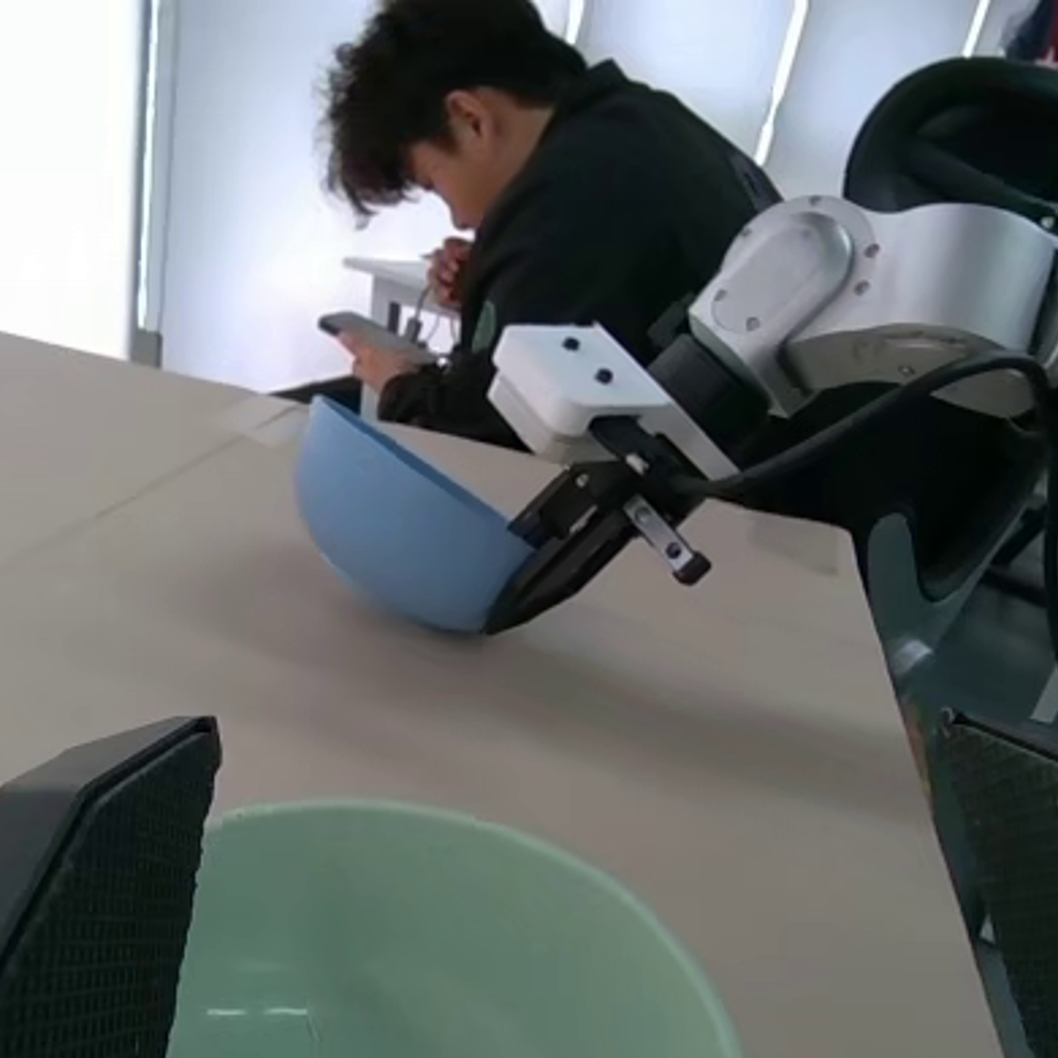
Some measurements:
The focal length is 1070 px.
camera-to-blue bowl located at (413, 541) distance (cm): 42
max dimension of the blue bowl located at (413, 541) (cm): 10
